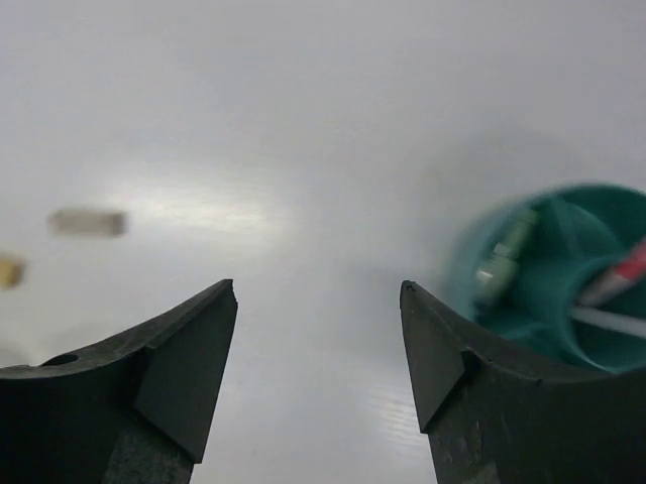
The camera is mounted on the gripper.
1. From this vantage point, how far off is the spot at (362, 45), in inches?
12.9 inches
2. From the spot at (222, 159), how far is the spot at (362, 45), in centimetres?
15.1 centimetres
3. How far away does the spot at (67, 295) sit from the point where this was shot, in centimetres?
34.0 centimetres
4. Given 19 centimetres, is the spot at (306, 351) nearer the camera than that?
no
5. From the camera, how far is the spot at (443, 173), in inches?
12.9 inches
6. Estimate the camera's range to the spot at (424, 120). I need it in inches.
12.9 inches
